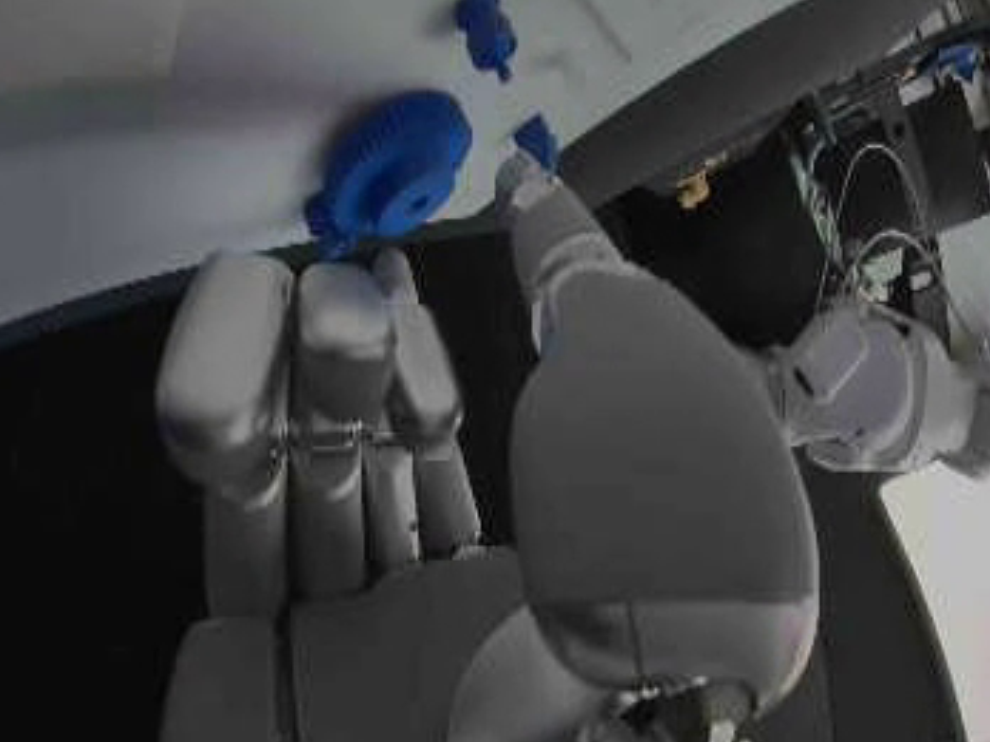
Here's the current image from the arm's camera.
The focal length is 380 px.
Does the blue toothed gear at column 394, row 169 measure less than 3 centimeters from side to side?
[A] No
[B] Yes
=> [A]
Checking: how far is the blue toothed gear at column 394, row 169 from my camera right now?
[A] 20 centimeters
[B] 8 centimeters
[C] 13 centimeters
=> [C]
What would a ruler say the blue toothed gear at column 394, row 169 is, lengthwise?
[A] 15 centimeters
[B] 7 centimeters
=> [B]
